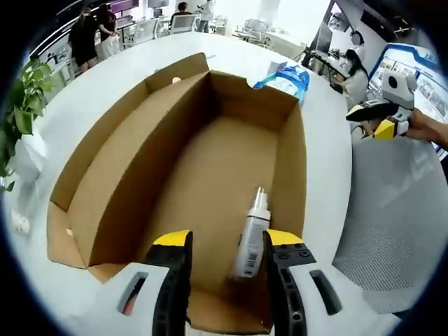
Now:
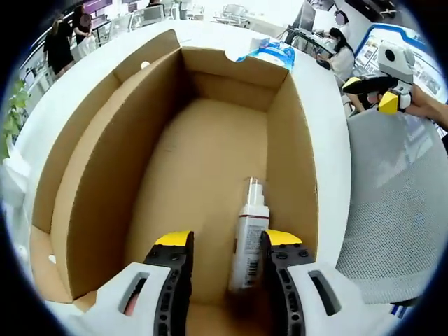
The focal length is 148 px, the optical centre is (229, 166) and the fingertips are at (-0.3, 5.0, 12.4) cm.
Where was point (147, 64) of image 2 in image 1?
[178, 80]
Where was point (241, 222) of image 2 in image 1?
[247, 221]
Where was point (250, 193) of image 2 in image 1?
[257, 199]
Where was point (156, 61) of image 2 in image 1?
[187, 80]
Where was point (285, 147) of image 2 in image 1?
[290, 164]
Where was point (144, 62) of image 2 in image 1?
[175, 78]
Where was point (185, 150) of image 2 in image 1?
[206, 159]
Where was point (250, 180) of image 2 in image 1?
[258, 189]
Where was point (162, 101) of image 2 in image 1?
[191, 116]
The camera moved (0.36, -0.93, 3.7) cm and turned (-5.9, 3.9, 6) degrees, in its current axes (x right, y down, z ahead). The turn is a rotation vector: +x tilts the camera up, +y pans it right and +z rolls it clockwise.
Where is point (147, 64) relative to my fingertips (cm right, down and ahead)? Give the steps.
Same point in image 1: (178, 80)
Lens distortion: too large to triangulate
Depth by eye ≈ 16.1 cm
Right of the camera ≈ -12.7 cm
Down from the camera ≈ -15.7 cm
From the fingertips = (right, down, depth) - fingertips = (-12.7, -15.7, 16.1) - (-0.3, 5.0, 12.4) = (-12.4, -20.7, 3.7) cm
Would closing now pinch that exact spot? no
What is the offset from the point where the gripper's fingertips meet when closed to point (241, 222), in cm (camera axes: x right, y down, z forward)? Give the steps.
Same point in image 1: (247, 221)
Lens distortion: small
Corrected for the turn = (247, 221) rotated by (5.9, -3.9, -6) degrees = (241, 202)
Shift in y = 202 - 222 = -20 px
Pixels from centre = 202 - 166 = 36 px
Depth = (focal length * move down - pixels from centre * move ahead) / shift = (148 * (-0.93) - 36 * 3.7) / (-20) = (-137.64 - 133.2) / (-20) = -270.84 / (-20) = 13.5 cm
Right of the camera ≈ 1.2 cm
Down from the camera ≈ 5.4 cm
From the fingertips = (right, down, depth) - fingertips = (1.2, 5.4, 13.5) - (-0.3, 5.0, 12.4) = (1.5, 0.4, 1.1) cm
Would closing now pinch that exact spot? maybe
